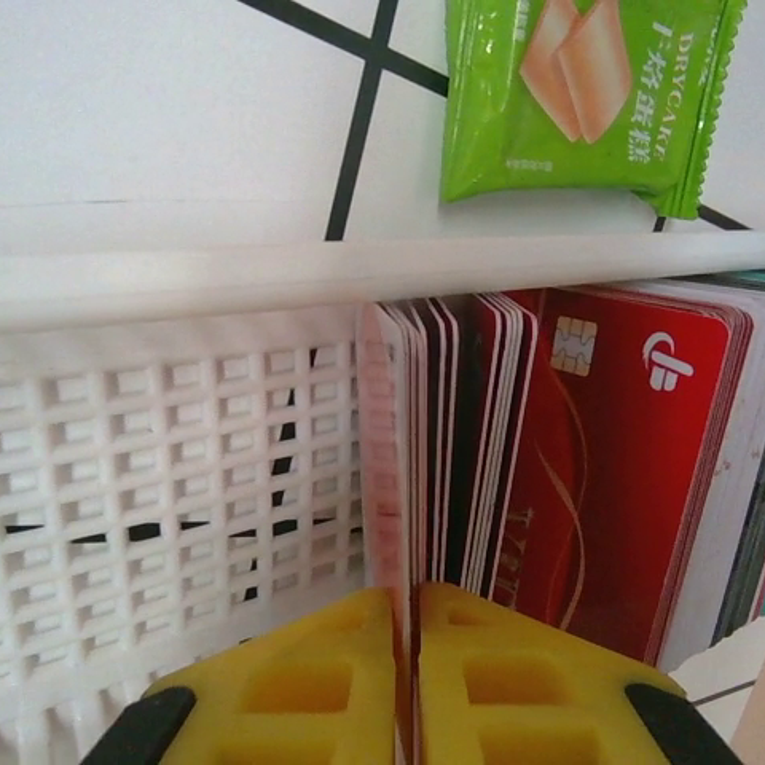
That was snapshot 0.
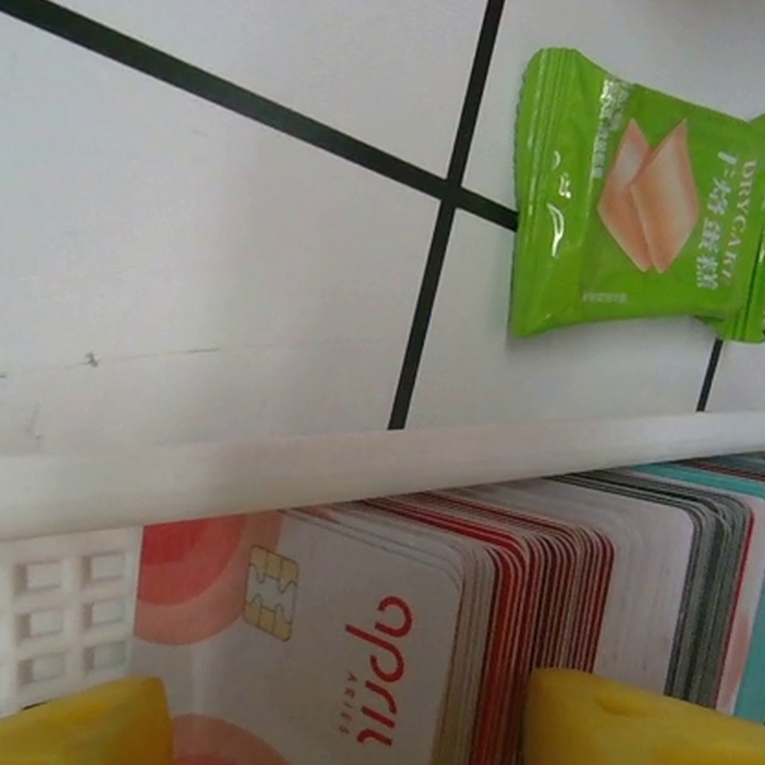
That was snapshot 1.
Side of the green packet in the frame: right.
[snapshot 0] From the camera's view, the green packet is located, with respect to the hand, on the right.
